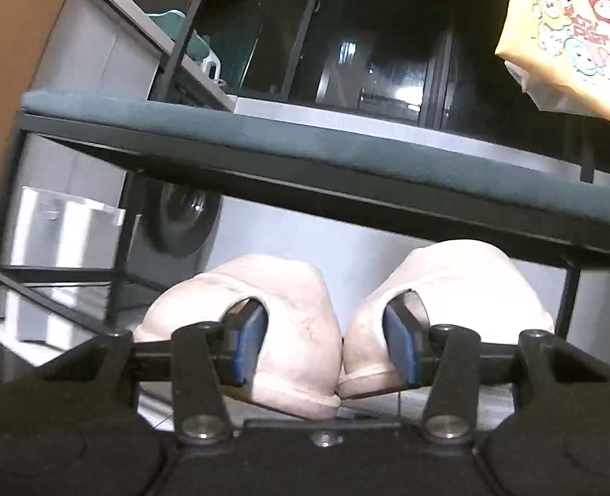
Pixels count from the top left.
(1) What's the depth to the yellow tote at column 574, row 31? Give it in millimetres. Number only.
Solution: 505
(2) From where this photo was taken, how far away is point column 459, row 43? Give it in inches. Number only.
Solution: 71.4
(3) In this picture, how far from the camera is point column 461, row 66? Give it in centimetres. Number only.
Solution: 181.1
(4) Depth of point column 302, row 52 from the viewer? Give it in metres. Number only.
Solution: 1.983
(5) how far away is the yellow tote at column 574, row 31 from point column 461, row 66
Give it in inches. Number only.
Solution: 57.1
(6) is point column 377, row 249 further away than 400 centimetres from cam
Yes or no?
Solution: no
